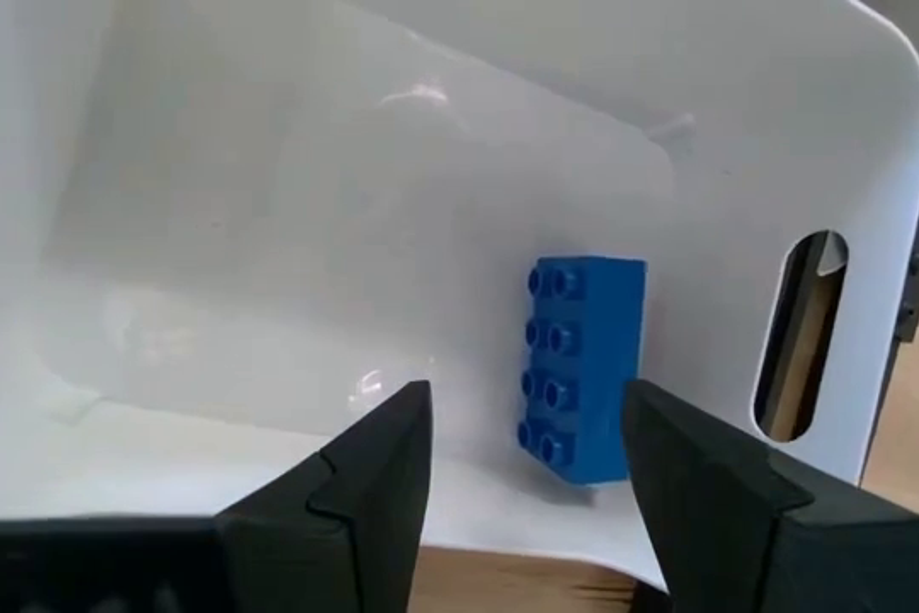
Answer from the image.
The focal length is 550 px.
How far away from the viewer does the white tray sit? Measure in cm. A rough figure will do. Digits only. 16
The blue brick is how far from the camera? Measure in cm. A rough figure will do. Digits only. 16
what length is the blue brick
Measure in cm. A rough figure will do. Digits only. 7
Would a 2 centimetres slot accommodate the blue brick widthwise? No.
